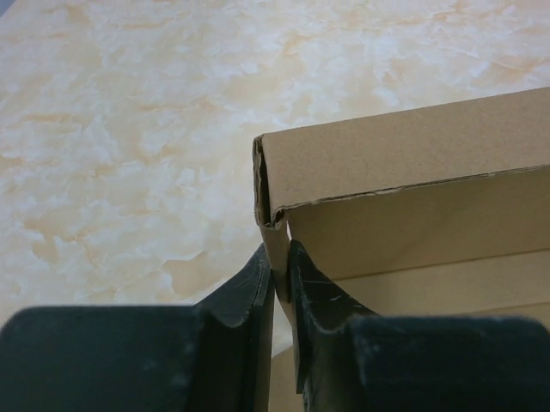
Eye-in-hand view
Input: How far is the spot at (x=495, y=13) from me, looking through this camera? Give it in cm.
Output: 32.5 cm
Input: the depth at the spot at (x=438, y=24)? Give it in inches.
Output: 12.8 in
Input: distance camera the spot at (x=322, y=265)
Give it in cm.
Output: 18.9 cm
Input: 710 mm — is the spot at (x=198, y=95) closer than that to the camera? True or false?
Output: True
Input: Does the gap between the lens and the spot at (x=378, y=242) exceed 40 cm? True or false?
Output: False
